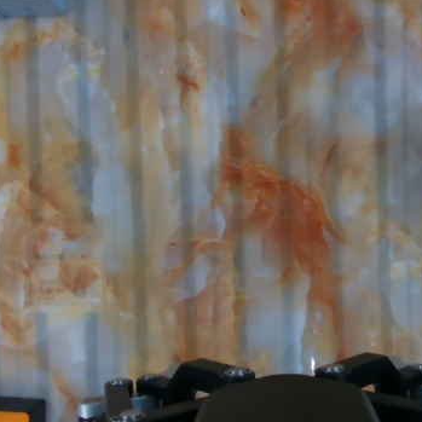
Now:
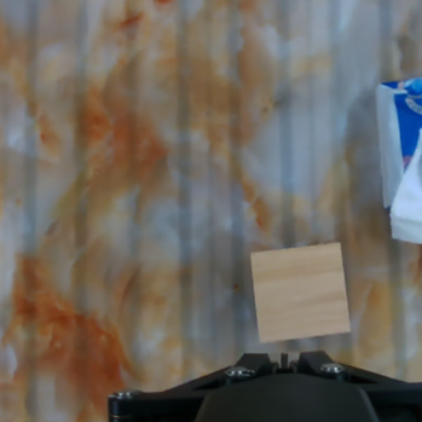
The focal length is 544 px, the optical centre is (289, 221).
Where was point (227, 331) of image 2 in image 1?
[420, 198]
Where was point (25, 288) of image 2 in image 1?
[232, 156]
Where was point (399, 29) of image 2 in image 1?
out of view
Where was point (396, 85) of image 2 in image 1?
out of view
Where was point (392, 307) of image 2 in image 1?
out of view
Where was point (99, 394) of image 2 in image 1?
[303, 252]
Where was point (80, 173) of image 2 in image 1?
[280, 47]
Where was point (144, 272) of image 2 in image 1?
[342, 143]
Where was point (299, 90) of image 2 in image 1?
out of view
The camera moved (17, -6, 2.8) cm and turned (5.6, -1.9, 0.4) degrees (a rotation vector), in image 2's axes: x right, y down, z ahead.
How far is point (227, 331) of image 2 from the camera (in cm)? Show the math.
In image 1: (420, 198)
Lens distortion: small
Corrected for the turn = (420, 198) rotated by (-5.6, 1.9, -0.4) degrees = (439, 250)
Shift in x = 439 − 227 = 212 px
Pixels from centre = 439 − 289 = 150 px
Depth = (focal length × move right − pixels from centre × move ahead) / shift = (544 × 17 − 150 × 2.8) / 212 = (9248 − 420) / 212 = 8828 / 212 = 41.6 cm
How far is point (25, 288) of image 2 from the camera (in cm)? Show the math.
In image 1: (232, 156)
Lens distortion: small
Corrected for the turn = (232, 156) rotated by (-5.6, 1.9, -0.4) degrees = (250, 210)
Shift in x = 250 − 25 = 225 px
Pixels from centre = 250 − 289 = -39 px
Depth = (focal length × move right − pixels from centre × move ahead) / shift = (544 × 17 − (-39) × 2.8) / 225 = (9248 − (-109.2)) / 225 = 9357.2 / 225 = 41.6 cm
